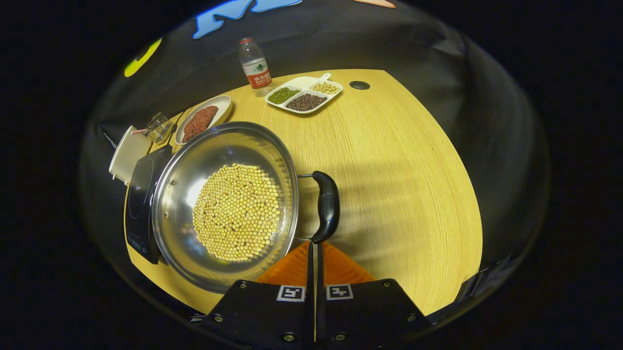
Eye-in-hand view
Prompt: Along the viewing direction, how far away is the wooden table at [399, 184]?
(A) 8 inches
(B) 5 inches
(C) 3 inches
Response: A

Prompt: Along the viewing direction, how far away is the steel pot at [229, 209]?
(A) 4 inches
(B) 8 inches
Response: B

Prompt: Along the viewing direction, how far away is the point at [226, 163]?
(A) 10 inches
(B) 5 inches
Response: A

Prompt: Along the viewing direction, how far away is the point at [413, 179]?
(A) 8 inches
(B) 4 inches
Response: A

